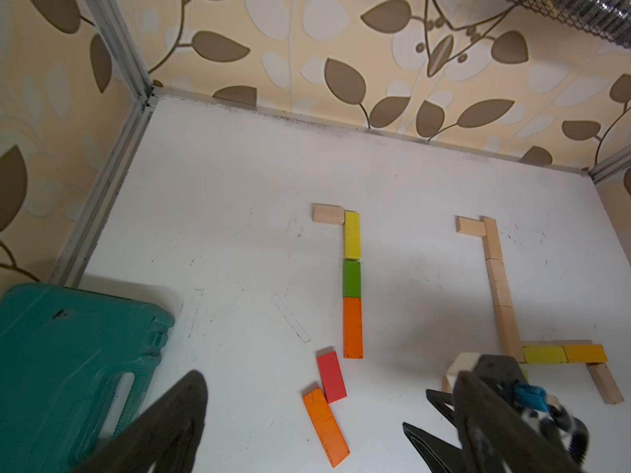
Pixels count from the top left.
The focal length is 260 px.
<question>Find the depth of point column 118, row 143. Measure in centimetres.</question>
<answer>55.7 cm</answer>
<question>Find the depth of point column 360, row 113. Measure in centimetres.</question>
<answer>60.2 cm</answer>
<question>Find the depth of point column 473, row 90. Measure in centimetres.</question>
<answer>53.4 cm</answer>
